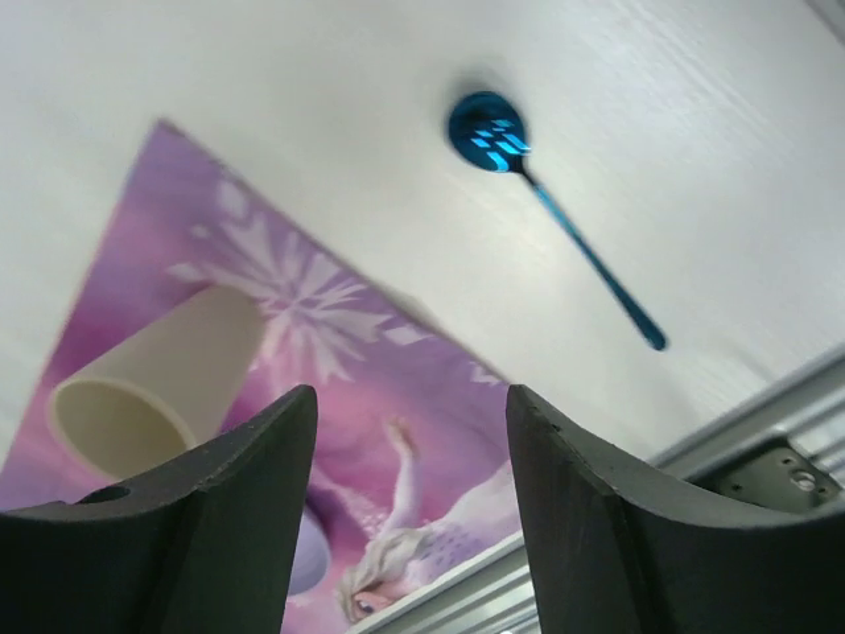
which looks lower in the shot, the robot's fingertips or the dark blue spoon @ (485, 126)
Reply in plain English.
The robot's fingertips are lower in the shot.

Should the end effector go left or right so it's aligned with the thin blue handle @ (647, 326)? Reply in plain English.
In the photo, the thin blue handle @ (647, 326) is found to the right of the gripper.

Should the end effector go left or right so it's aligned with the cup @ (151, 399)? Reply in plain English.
In the photo, the cup @ (151, 399) is found to the left of the gripper.

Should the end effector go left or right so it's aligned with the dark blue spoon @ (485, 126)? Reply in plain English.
In the photo, the dark blue spoon @ (485, 126) is found to the right of the gripper.

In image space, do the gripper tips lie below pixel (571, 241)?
Yes.

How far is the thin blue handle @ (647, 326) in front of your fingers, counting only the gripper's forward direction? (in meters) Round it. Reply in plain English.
Along the tool axis, the thin blue handle @ (647, 326) sits beyond the tool tip by 0.13 meters.

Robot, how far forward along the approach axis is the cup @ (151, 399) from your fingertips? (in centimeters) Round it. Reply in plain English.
The gripper's remaining advance to be level with the cup @ (151, 399) is 6 centimeters.

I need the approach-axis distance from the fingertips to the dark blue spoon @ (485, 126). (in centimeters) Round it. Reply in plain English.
Ignoring sideways offset, the dark blue spoon @ (485, 126) is ahead of the fingertips along the gripper's axis by 16 centimeters.

